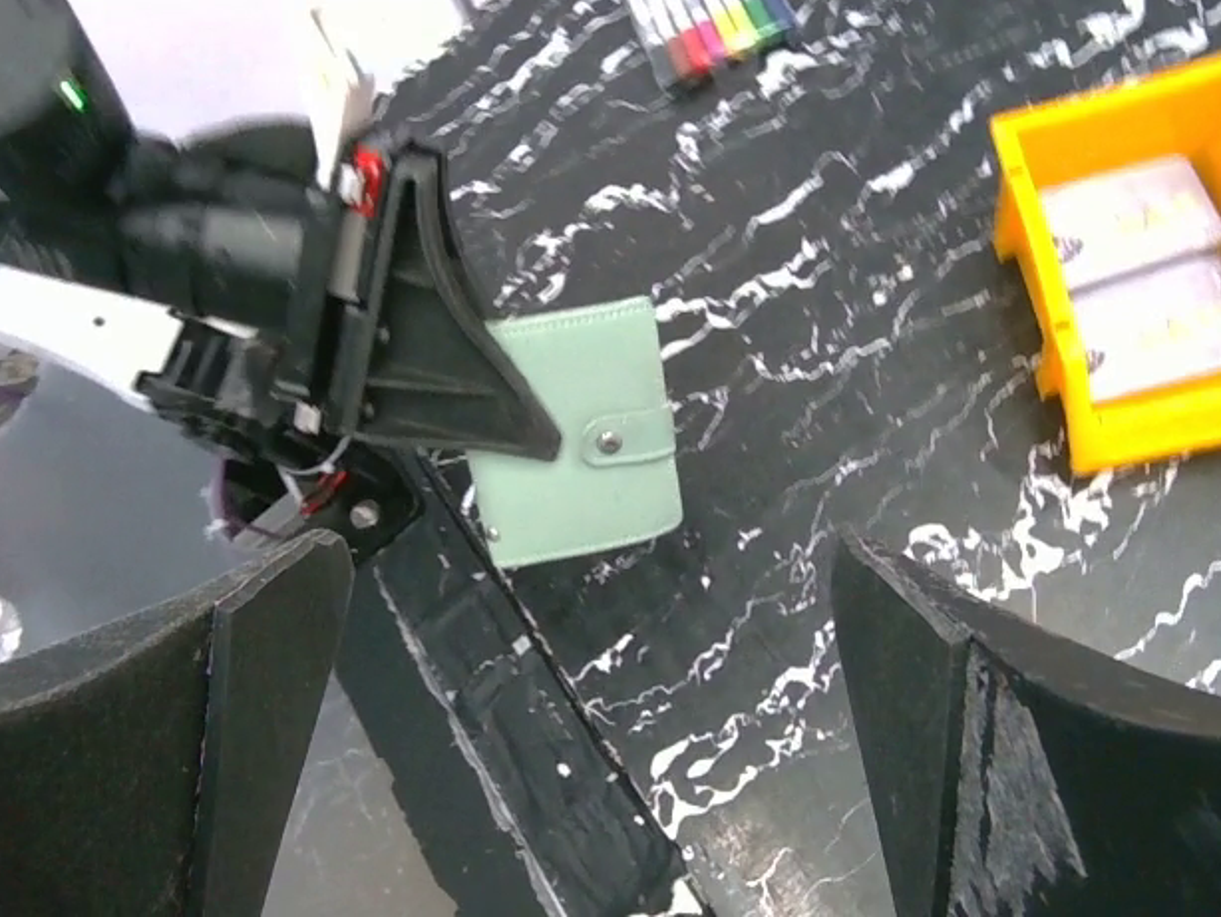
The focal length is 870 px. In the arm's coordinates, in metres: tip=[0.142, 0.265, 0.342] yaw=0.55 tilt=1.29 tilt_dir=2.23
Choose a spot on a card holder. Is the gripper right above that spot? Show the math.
Card holder: at (583, 504)
Where the gripper would land: (836, 720)
Error right in the picture ~ -0.074 m
Error up in the picture ~ 0.075 m
Picture right, in the arm's axes = (cos(yaw), sin(yaw)) = (cos(0.55), sin(0.55)) = (0.853, 0.523)
Picture up, in the arm's axes = (-sin(yaw), cos(yaw)) = (-0.523, 0.853)
Move = error right * picture right + error up * picture up = -0.074 * (0.853, 0.523) + 0.075 * (-0.523, 0.853) = (-0.102, 0.025) m
Goal = tip + move = (0.142, 0.265) + (-0.102, 0.025) = (0.040, 0.290) m
Length of the move = sqrt((-0.102)**2 + 0.025**2) = 0.105 m
Lined up (within 0.02 m)? 0.105 >= 0.02, so no
